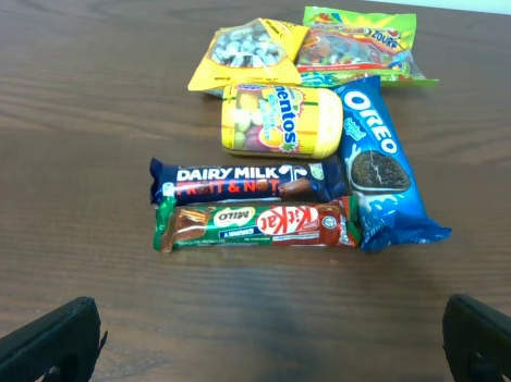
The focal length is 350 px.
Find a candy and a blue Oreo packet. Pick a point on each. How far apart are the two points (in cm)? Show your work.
Candy: at (316, 224), depth ≈ 23.2 cm
Blue Oreo packet: at (396, 222), depth ≈ 22.1 cm
Offset across the image ≈ 4.8 cm
Depth offset = 23.2 - 22.1 = 1.1 cm
Distance = √(offset across the image² + depth offset²) = √(4.8² + 1.1²) = 4.9 cm
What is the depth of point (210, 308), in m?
0.216
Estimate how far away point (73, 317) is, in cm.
8.5
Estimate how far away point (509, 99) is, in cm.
38.6
